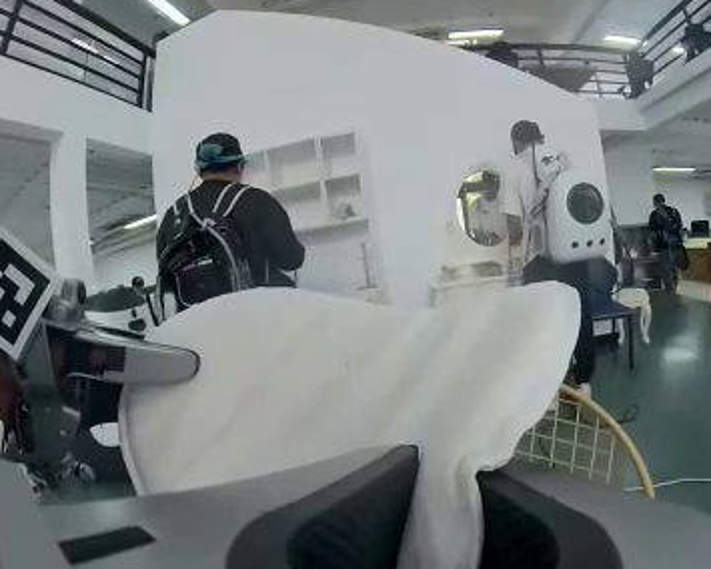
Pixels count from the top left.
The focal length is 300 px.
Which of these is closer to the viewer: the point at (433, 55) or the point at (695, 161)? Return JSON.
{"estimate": "point at (433, 55)"}

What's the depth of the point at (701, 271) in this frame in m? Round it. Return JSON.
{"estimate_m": 2.9}

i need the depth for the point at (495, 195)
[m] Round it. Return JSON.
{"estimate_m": 2.0}

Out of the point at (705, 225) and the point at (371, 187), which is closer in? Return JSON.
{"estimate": "point at (371, 187)"}

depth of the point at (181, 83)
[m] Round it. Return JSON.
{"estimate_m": 2.7}

